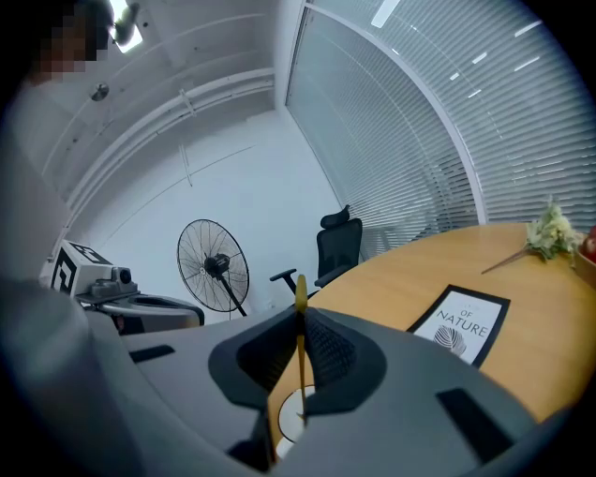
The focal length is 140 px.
Question: Distance, point <329, 157> to point <178, 238>? (in cm) Digits only.
Answer: 172

Question: Point <391, 137> from point <374, 305>, distance? (in cm) Digits only.
Answer: 77

Question: How far is point <291, 252> from me, looking through this camera? (in cm) Digits only.
Answer: 140

Question: closer one? point <343, 241> / point <219, 212>
Answer: point <343, 241>

Question: What's the z-distance of point <329, 157> from the camera? (in cm) Digits only.
Answer: 110

Question: What's the z-distance of point <391, 137> from the camera? (in cm) Digits only.
Answer: 55

Question: How much distance lies between point <291, 252> and point <343, 241>, point to point? (in cm) Digits only.
Answer: 54

Question: Give the depth of point <178, 238> relative to the camera. (in cm) Digits only.
Answer: 128

